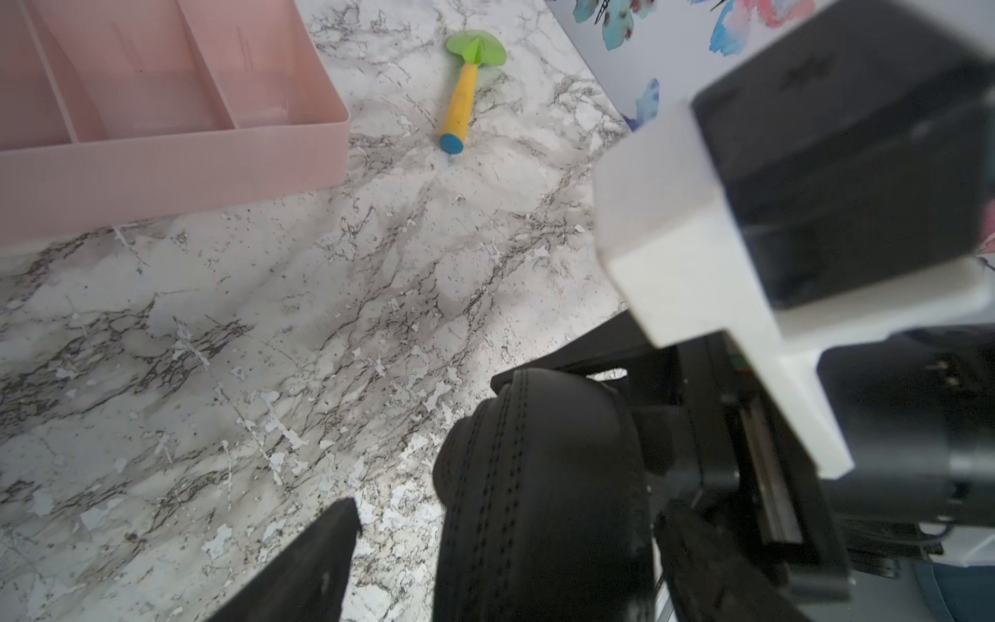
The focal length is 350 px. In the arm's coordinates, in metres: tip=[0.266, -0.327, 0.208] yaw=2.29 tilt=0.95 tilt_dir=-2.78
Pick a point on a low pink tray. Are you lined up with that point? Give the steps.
Low pink tray: at (171, 107)
Where the gripper would land if lowered vertically: (502, 514)
Offset right in the picture ≈ -0.192 m
Offset up in the picture ≈ 0.252 m
Picture right, in the arm's axes = (cos(yaw), sin(yaw)) = (cos(2.29), sin(2.29)) = (-0.659, 0.752)
Picture up, in the arm's axes = (-sin(yaw), cos(yaw)) = (-0.752, -0.659)
Move = offset right × picture right + offset up × picture up = -0.192 × (-0.659, 0.752) + 0.252 × (-0.752, -0.659) = (-0.063, -0.310) m
Goal = tip + move = (0.266, -0.327) + (-0.063, -0.310) = (0.203, -0.637) m
Length of the move = √((-0.063)² + (-0.310)²) = 0.316 m
Lined up (within 0.02 m)? 0.316 ≥ 0.02, so no
